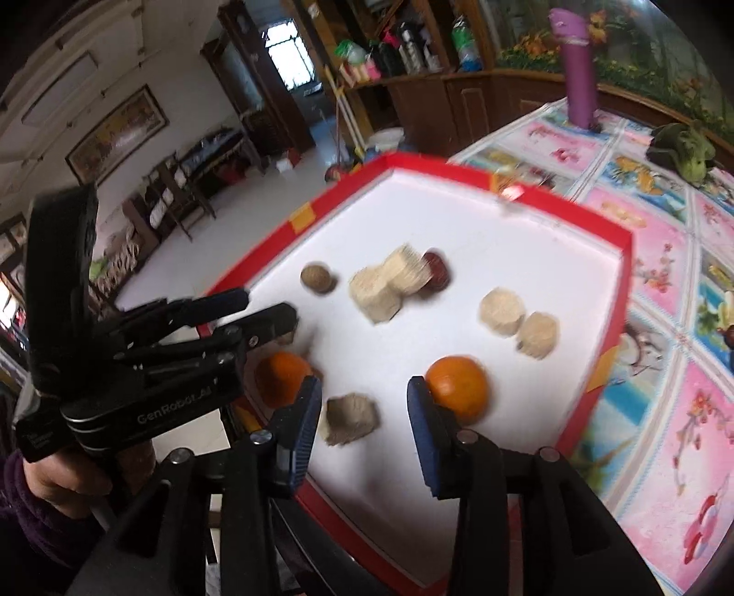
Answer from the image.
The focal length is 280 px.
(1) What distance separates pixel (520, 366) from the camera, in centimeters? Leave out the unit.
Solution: 13.1
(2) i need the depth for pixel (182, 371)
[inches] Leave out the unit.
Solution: 3.9
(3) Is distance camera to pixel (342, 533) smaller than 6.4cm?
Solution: no
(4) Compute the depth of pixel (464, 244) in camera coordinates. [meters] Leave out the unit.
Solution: 0.195
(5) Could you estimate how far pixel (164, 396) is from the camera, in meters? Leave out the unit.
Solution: 0.082
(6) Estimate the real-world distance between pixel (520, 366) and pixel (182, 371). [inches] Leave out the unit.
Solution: 6.4
